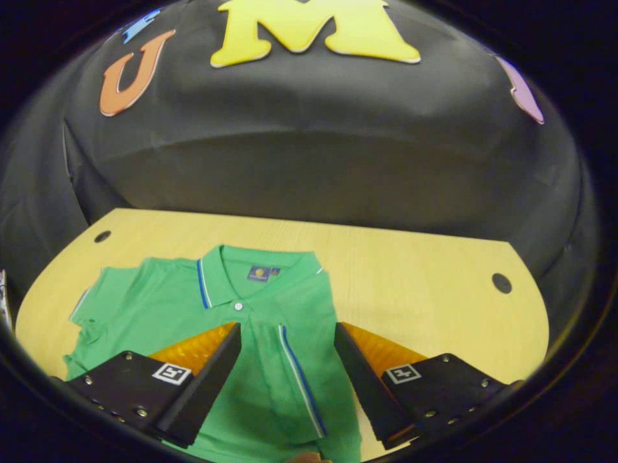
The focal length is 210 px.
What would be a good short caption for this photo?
Gripper above a polo shirt

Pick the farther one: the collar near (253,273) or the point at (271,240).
The point at (271,240) is deeper.

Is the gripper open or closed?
The gripper is open.

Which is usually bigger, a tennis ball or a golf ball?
A tennis ball is usually bigger than a golf ball.

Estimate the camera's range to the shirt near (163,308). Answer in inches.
It's 7.8 inches away.

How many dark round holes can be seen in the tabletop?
Two dark round holes can be seen in the tabletop.

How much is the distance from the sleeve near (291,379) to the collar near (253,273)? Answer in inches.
Straight line: 6.6 inches.

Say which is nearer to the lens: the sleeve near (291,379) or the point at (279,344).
The sleeve near (291,379) is nearer the lens.

